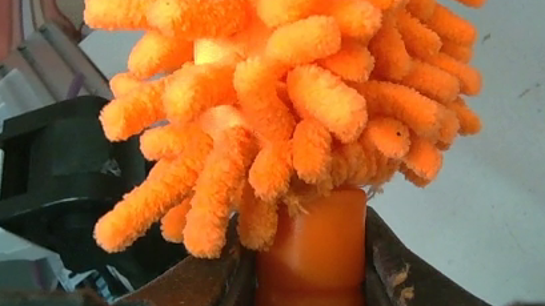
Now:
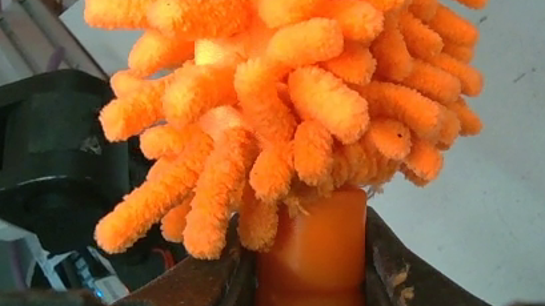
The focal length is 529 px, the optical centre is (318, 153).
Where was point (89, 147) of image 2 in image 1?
[109, 169]
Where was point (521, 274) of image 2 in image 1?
[530, 286]
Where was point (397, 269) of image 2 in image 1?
on the gripper
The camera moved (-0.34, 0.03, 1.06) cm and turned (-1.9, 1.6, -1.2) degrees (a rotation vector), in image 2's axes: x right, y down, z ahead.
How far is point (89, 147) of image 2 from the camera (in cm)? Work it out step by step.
Match in image 1: (109, 169)
Lens distortion: small
Corrected for the turn = (109, 169) rotated by (1.9, -1.6, 1.2) degrees = (92, 147)
Parallax in x = 92 - 89 = 3 px, too small to triangulate
Depth by eye ≈ 26.6 cm
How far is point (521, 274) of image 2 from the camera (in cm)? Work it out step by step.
Match in image 1: (530, 286)
Lens distortion: small
Corrected for the turn = (530, 286) rotated by (1.9, -1.6, 1.2) degrees = (509, 270)
Parallax in x = 509 - 521 = -12 px
Pixels from centre = 509 - 318 = 191 px
Depth = (focal length * move right - pixels from centre * move ahead) / parallax = (529 * (-0.34) - 191 * 1.06) / (-12) = (-179.86 - 202.46) / (-12) = -382.32 / (-12) = 31.9 cm
